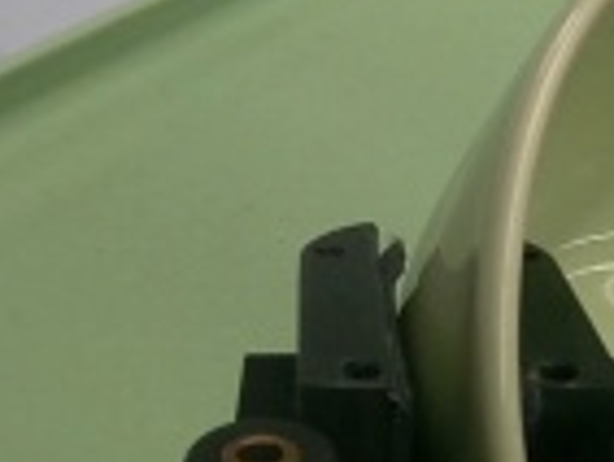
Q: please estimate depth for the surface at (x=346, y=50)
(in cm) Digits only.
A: 23.2
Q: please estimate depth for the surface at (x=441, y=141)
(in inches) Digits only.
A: 8.9
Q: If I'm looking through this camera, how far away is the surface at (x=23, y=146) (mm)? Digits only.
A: 192
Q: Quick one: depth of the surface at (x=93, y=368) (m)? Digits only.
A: 0.172
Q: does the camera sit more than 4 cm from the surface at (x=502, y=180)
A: yes
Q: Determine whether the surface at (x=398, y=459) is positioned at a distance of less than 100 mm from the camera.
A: yes
